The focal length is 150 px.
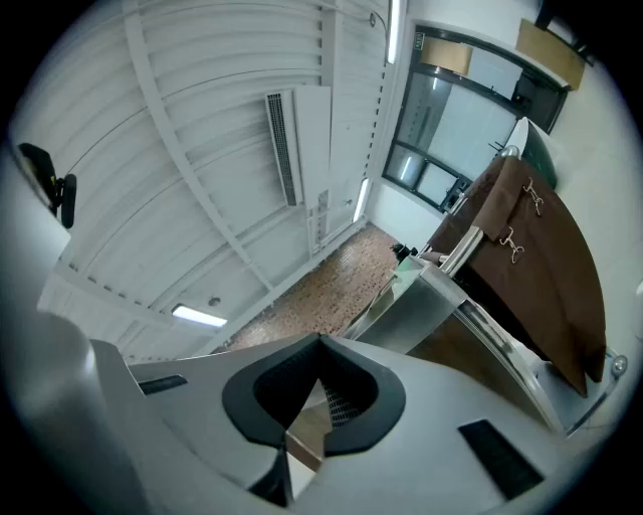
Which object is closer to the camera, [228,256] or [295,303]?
[228,256]

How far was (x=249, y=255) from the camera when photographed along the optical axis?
9.462 ft

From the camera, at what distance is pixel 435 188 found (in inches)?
120.25

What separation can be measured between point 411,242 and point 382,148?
9.623ft

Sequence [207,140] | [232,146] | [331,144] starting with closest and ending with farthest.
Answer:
[207,140], [232,146], [331,144]

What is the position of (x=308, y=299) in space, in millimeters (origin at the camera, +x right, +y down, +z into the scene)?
(-201, 1046, 3940)

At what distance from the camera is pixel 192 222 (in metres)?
1.74

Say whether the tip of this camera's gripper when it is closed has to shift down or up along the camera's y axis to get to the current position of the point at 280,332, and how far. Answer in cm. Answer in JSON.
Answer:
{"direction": "down", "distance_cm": 176.1}

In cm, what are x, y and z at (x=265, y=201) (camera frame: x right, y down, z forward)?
(-83.5, -95.2, 235.2)

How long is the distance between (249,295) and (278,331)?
119.2 cm

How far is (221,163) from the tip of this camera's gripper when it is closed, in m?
2.13

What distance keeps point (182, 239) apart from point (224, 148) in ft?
4.51

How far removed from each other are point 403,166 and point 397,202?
1.02 meters

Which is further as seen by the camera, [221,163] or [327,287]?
[327,287]

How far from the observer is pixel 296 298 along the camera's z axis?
3.97 m

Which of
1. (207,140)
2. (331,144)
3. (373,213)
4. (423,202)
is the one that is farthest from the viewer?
(373,213)

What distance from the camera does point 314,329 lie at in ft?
11.67

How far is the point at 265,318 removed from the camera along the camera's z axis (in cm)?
372.4

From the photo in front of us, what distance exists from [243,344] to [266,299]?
133.3 centimetres

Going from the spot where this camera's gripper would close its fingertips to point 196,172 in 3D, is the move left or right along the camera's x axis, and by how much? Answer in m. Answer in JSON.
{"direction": "left", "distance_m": 1.345}

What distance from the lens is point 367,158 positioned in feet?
10.94

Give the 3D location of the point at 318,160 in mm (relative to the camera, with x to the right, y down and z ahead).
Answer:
(36, -1469, 2028)

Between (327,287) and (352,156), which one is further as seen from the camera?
(327,287)

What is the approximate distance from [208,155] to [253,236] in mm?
1543

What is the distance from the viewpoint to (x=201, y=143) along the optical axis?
1151mm

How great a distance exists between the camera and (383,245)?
469.4 cm

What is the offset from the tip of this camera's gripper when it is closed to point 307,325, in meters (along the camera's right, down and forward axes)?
(-0.206, 1.581, 3.503)
